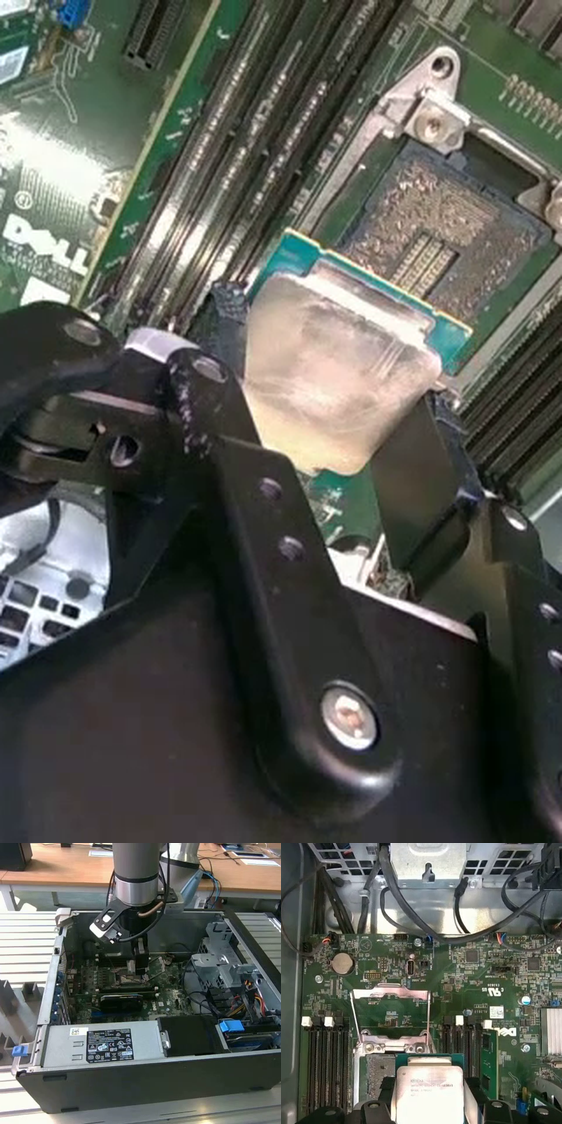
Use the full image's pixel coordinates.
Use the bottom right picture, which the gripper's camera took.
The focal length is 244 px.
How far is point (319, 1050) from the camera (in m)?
0.225
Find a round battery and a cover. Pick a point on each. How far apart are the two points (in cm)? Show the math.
Round battery: pixel (342, 963), depth ≈ 22.7 cm
Cover: pixel (386, 993), depth ≈ 22.9 cm
Gap across the image ≈ 5.0 cm
Depth gap = 22.9 - 22.7 = 0.2 cm
Total distance = sqrt(gap across the image^2 + depth gap^2) = sqrt(5.0^2 + 0.2^2) = 5.0 cm
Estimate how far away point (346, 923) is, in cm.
24.6
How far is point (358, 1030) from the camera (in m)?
0.227
